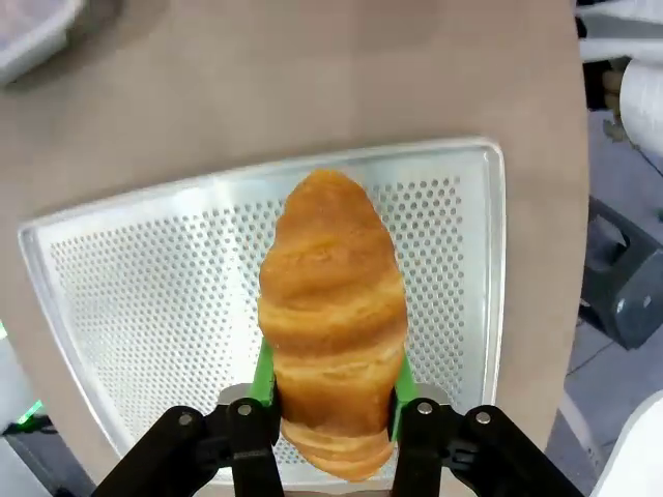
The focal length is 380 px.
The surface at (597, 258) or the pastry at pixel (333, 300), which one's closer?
pastry at pixel (333, 300)

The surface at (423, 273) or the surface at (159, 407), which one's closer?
surface at (423, 273)

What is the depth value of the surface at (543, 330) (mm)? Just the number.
287

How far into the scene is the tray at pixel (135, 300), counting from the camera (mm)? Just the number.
286

